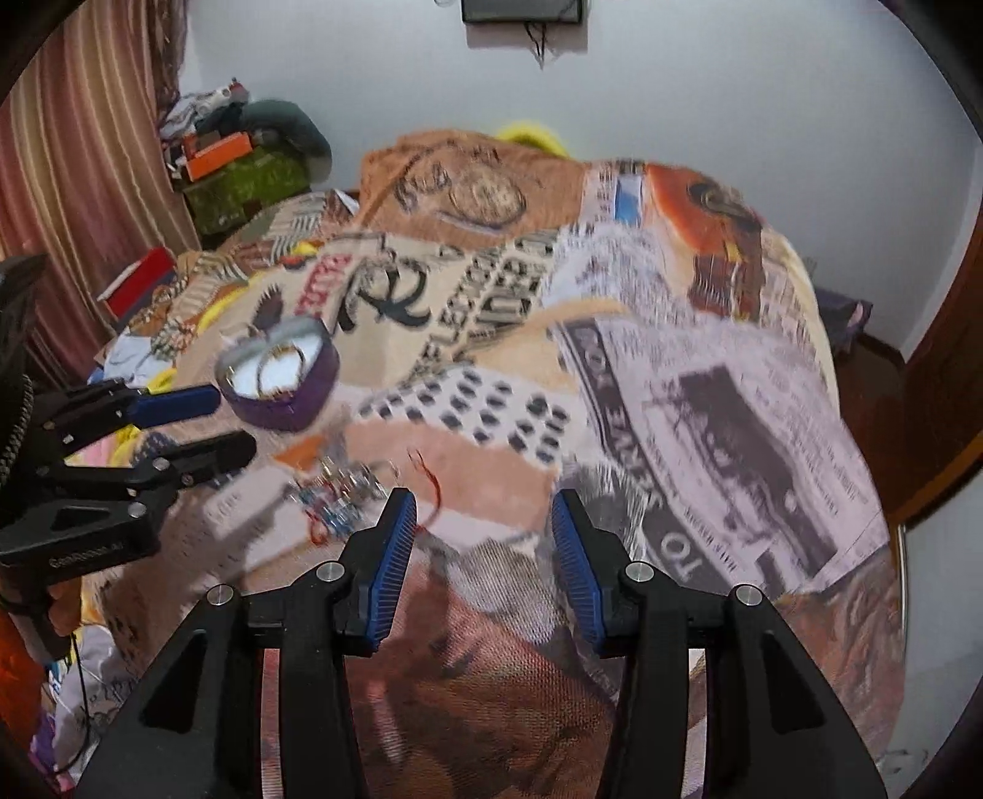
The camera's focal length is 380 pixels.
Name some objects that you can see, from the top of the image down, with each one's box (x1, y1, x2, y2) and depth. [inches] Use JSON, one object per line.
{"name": "yellow round object", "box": [496, 122, 570, 158], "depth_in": 43.6}
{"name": "orange box", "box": [187, 133, 253, 181], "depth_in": 37.5}
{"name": "green bag", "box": [181, 147, 310, 236], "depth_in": 44.6}
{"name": "purple heart-shaped box", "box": [214, 316, 340, 432], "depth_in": 9.4}
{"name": "silver jewelry pile", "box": [288, 455, 399, 539], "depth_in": 6.9}

